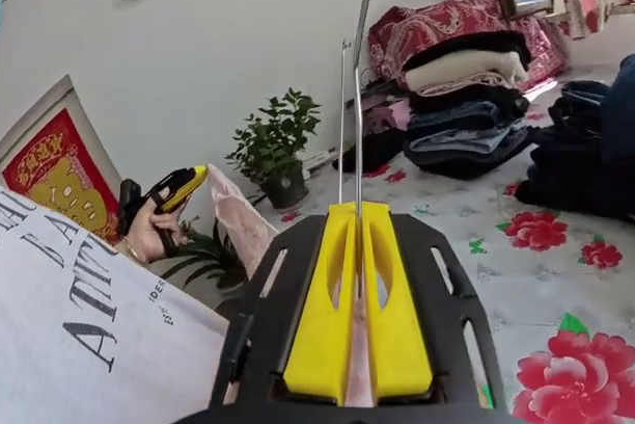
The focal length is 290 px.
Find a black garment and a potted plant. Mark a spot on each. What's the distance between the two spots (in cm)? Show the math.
Black garment: pixel (488, 40), depth ≈ 68.6 cm
Potted plant: pixel (270, 143), depth ≈ 107.7 cm
Gap across the image ≈ 72.7 cm
Depth gap = 107.7 - 68.6 = 39.1 cm
Distance = √(gap across the image² + depth gap²) = √(72.7² + 39.1²) = 82.5 cm
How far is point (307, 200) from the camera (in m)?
1.297
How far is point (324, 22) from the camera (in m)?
1.454
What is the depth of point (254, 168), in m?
1.191
